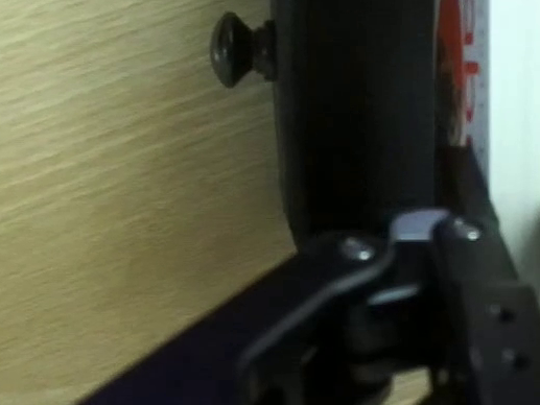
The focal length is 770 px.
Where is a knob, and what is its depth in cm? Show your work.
Pixel: (232, 50)
Opposite edges: (242, 20), (242, 79)
Apparent size = 79 − 20 = 59 px
Actual size ≈ 1.8 cm
Distance = focal length × actual size ÷ apparent size = 770 × 1.8 ÷ 59 = 23.5 cm
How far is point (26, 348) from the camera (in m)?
0.27
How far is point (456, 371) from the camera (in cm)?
9.4
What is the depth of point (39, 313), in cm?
27.2
